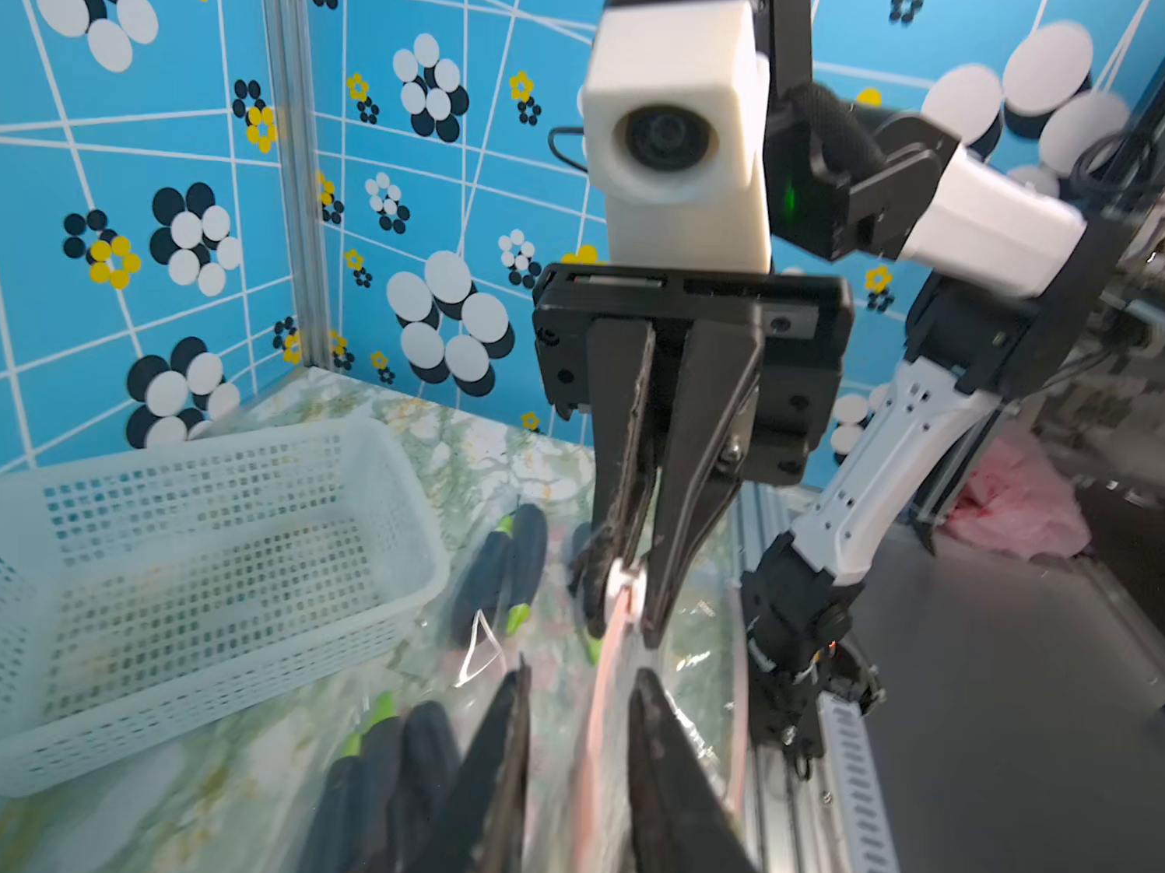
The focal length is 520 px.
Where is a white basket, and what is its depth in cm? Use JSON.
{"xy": [133, 592], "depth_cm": 50.7}
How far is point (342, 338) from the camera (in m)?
0.936
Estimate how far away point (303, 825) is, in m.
0.391
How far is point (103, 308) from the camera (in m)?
0.570
